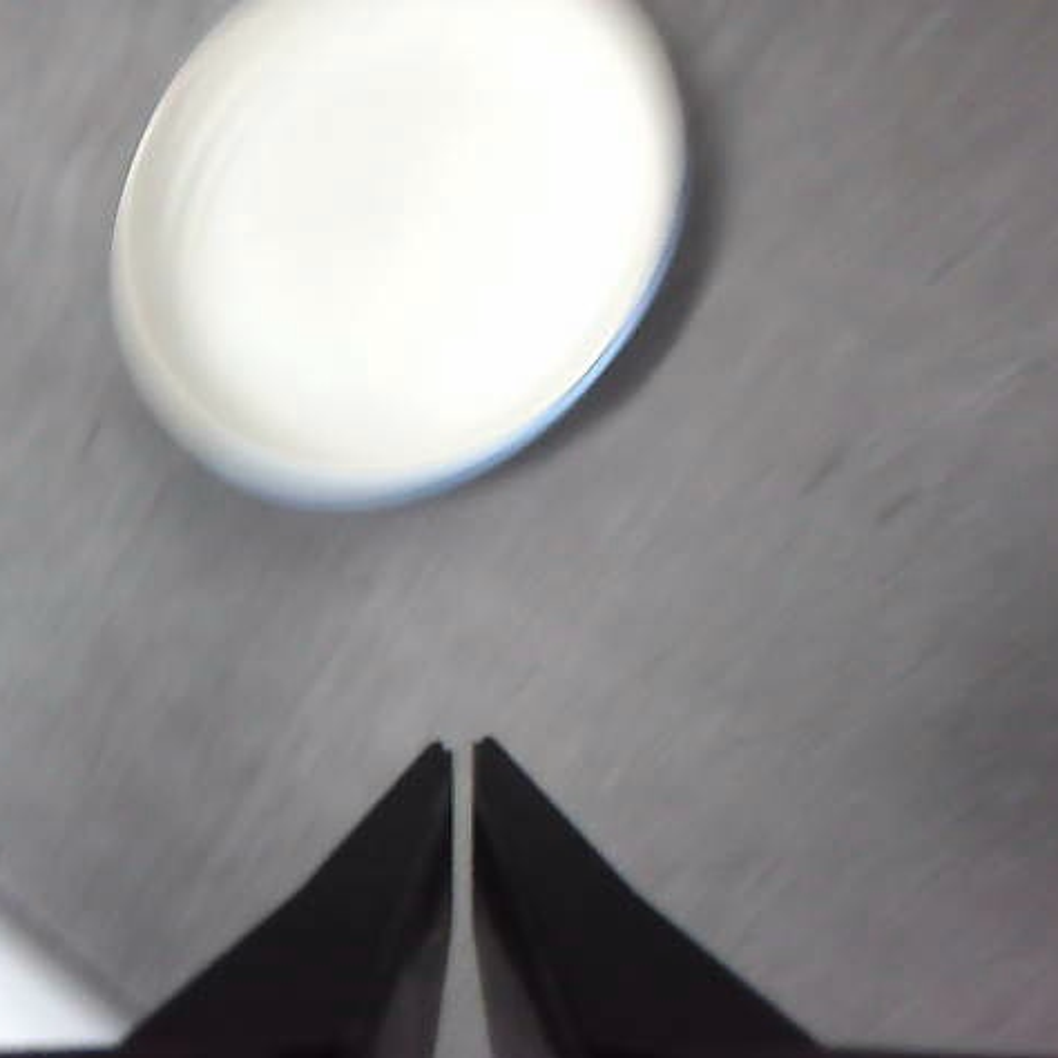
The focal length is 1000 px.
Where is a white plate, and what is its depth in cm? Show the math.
Position in the image: (393, 235)
Edges: (112, 254), (672, 254)
Span in the image = 672 - 112 = 560 px
Actual span ≈ 20.9 cm
Distance = focal length × actual span / span in the image = 1000 × 20.9 / 560 = 37.3 cm
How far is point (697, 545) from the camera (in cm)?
32.4
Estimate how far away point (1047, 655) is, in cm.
28.8
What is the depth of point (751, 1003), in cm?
7.1
